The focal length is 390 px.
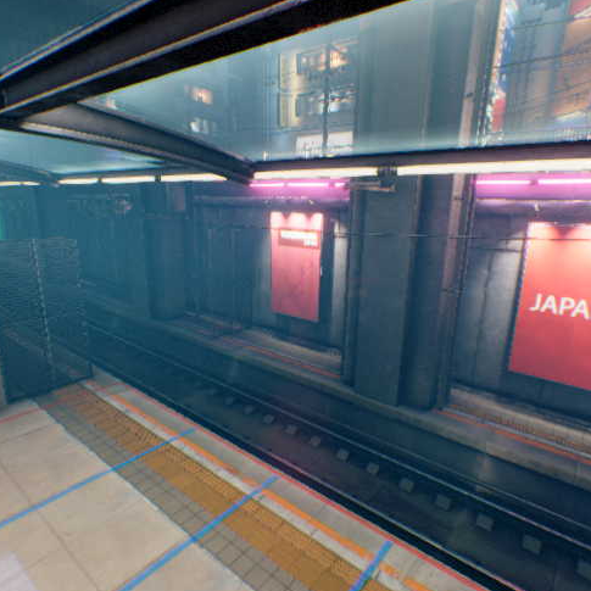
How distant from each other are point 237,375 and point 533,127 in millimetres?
24243

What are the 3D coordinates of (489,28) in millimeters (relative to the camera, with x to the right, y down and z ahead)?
(4712, -6468, 9604)

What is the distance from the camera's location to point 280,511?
7827mm

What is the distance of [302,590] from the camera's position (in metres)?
6.19

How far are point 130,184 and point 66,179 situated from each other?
9.82 m

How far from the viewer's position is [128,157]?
19.2 meters

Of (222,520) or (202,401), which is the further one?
(202,401)

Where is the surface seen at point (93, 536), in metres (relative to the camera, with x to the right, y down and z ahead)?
(-3.74, 4.47, 7.14)

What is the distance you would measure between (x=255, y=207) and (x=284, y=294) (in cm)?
437

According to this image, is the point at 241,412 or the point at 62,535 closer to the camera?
the point at 62,535

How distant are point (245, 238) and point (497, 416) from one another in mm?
12409

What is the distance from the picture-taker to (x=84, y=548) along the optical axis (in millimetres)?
6881

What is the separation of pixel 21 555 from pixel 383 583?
6268mm

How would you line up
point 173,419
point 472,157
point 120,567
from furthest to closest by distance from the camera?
point 173,419
point 120,567
point 472,157

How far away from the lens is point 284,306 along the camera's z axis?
1710 cm

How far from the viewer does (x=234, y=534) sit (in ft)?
23.8

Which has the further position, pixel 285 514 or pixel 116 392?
pixel 116 392

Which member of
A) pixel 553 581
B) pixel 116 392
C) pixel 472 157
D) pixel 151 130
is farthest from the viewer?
pixel 116 392

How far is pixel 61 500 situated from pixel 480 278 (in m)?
12.6

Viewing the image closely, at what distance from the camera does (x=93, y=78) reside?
2.41 m

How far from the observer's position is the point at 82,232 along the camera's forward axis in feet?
98.6

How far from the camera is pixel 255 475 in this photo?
8.88m

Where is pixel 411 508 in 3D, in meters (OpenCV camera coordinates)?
(2.90, 5.34, 9.55)
